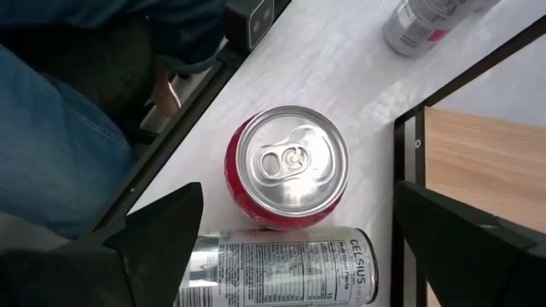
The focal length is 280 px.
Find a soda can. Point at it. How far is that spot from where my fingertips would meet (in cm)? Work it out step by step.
Where the fingertips would meet: pixel (299, 200), depth ≈ 10.9 cm
Soda can: pixel (287, 153), depth ≈ 13.1 cm
Forward = object depth - fingertip depth = 13.1 - 10.9 = 2.2 cm
Right of the fingertips ≈ -0.4 cm
Down from the fingertips ≈ -1.8 cm
Straight-line distance = sqrt(forward^2 + right^2 + down^2) = sqrt(2.2^2 + (-0.4)^2 + (-1.8)^2) = 2.9 cm
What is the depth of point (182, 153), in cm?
24.0
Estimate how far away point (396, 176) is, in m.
0.253
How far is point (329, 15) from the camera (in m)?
0.296
